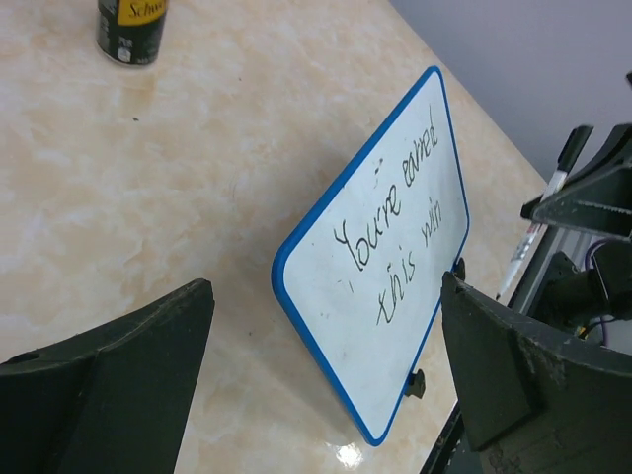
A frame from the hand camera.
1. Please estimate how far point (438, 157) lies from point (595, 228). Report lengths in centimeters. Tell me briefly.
As the crow flies, point (438, 157) to point (595, 228) is 15.2 cm.
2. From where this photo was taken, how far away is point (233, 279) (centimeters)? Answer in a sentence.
As far as I can tell, point (233, 279) is 34.1 cm from the camera.
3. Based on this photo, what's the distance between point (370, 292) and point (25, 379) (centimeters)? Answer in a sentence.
The vector from point (370, 292) to point (25, 379) has a length of 24.6 cm.
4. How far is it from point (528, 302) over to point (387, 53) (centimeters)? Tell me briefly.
distance from point (528, 302) to point (387, 53) is roughly 44.1 cm
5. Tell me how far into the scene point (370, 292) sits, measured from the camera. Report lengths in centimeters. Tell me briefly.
The distance between the lens and point (370, 292) is 28.9 cm.
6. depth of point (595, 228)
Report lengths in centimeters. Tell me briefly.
The photo places point (595, 228) at a depth of 32.9 cm.
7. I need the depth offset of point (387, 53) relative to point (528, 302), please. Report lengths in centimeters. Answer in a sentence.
Measured from the camera, point (387, 53) sits behind point (528, 302) by 11.5 cm.
